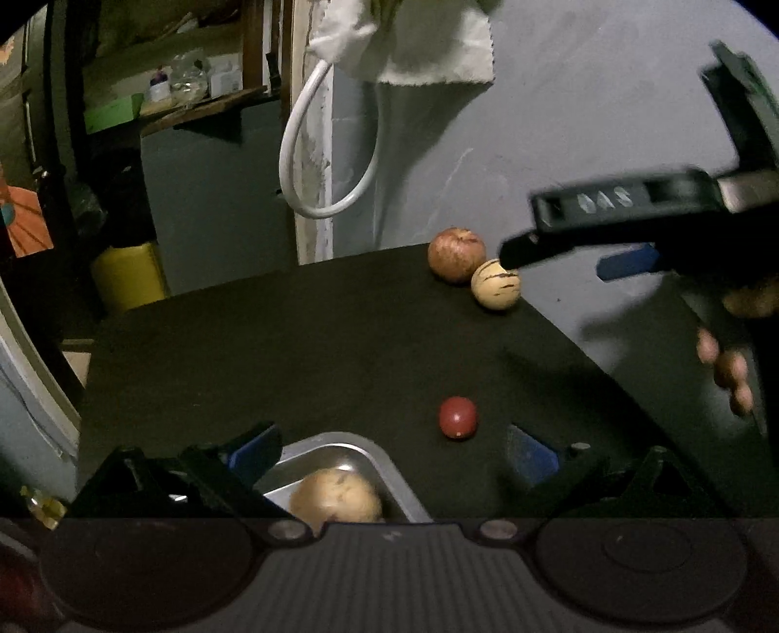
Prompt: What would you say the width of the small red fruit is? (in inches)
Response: 1.1

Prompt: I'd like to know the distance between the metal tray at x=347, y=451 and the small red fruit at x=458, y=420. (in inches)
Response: 3.1

